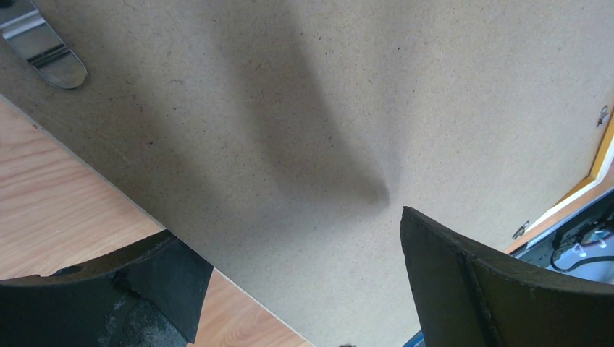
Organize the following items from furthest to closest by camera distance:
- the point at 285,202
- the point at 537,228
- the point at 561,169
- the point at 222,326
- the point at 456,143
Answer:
the point at 537,228
the point at 561,169
the point at 222,326
the point at 456,143
the point at 285,202

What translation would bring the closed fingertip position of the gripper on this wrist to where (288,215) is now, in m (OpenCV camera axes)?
(-0.010, 0.000, -0.007)

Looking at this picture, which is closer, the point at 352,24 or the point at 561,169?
the point at 352,24

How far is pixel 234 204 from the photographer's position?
12.2cm

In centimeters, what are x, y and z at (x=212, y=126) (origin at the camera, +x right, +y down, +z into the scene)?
(-3.3, -1.7, 10.4)

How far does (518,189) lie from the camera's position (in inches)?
9.94

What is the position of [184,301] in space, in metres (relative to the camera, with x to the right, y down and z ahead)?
(-0.043, 0.043, 0.106)

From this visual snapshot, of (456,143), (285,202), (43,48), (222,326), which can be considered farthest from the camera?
(222,326)

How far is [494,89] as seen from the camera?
173 millimetres

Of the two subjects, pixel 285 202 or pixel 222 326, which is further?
pixel 222 326

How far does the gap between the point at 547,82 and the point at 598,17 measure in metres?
0.046

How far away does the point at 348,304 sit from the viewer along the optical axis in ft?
0.682

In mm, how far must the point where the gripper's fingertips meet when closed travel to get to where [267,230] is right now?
23

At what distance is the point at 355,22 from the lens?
0.118 meters

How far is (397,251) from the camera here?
209 millimetres

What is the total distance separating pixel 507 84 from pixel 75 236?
0.789 feet

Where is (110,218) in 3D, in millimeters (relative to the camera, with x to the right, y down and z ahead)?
(-97, 20, 148)

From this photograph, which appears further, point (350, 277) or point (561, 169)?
point (561, 169)

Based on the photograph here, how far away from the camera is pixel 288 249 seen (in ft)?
0.494

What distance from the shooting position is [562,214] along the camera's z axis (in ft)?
1.243

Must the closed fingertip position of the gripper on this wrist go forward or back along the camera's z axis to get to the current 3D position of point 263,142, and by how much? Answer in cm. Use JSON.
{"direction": "back", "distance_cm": 2.9}

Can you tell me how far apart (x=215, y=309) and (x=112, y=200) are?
11.4cm

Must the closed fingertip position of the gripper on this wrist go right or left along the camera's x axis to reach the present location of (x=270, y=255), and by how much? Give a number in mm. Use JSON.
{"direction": "left", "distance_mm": 18}

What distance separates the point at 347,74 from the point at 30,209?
0.145 meters

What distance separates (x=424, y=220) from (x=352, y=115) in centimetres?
5.4

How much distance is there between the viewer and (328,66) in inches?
4.79

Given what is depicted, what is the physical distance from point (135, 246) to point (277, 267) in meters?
0.073
